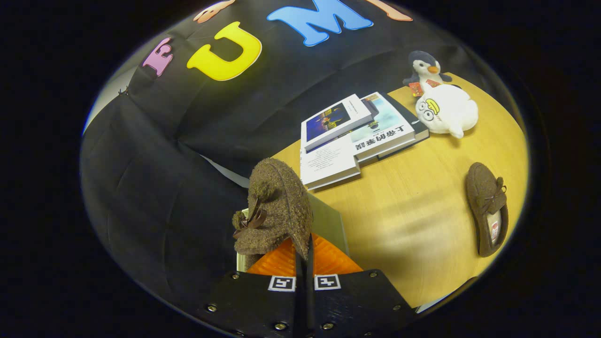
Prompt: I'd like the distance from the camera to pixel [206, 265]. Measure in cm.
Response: I'd say 55.7 centimeters.

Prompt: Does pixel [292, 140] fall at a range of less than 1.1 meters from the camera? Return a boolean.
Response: true

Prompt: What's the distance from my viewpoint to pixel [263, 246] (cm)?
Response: Pixel [263, 246] sits about 10.7 centimeters away.

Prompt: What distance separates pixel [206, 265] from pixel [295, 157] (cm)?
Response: That's roughly 81.6 centimeters.

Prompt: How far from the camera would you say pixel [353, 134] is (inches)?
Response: Its depth is about 15.6 inches.

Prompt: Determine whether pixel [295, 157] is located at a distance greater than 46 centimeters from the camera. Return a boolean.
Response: true

